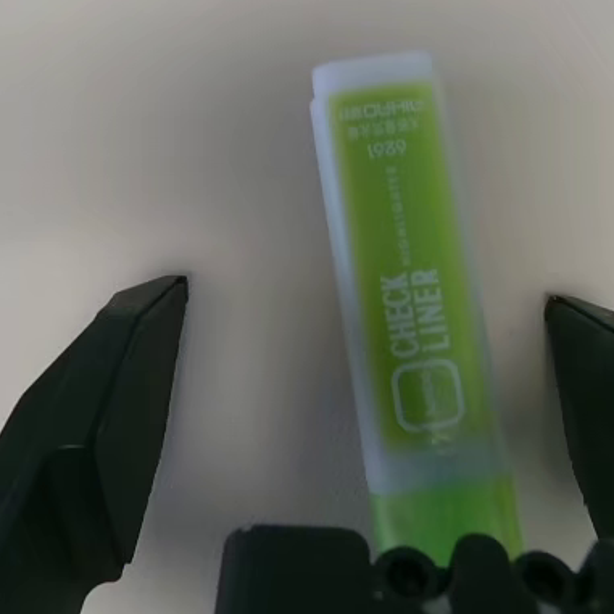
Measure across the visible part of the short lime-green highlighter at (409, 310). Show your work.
Physical span: about 2.2 cm
Edge pixels: (342, 320), (478, 300)
Span in pixels = sqrt((478 - 342)^2 + (320 - 300)^2) = 137 px
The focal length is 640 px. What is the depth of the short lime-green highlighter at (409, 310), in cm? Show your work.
Depth = focal length * physical span / span in pixels = 640 * 2.2 / 137 = 10.3 cm
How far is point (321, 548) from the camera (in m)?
0.061
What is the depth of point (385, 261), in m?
0.104
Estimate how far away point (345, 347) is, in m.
0.116
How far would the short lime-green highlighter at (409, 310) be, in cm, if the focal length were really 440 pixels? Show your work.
Depth = focal length * physical span / span in pixels = 440 * 2.2 / 137 = 7.1 cm
